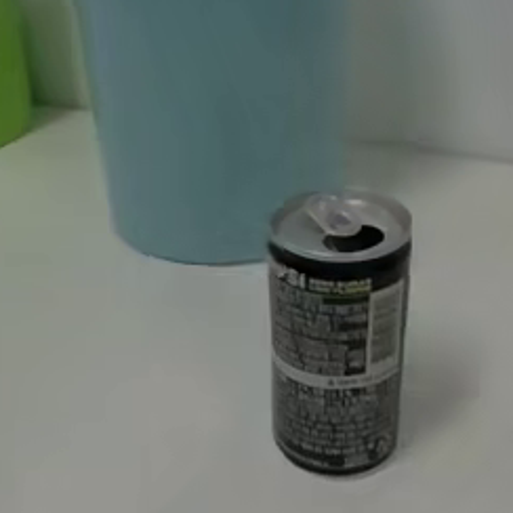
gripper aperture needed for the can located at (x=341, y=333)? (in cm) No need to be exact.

Best guess: 5cm.

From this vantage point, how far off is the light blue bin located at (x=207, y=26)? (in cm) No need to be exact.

Somewhere near 40cm.

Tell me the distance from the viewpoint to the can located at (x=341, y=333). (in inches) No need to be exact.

It's 11in away.

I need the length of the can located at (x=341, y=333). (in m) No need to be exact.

I'd guess 0.11m.

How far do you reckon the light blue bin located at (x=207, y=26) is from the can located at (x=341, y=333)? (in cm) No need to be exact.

19cm

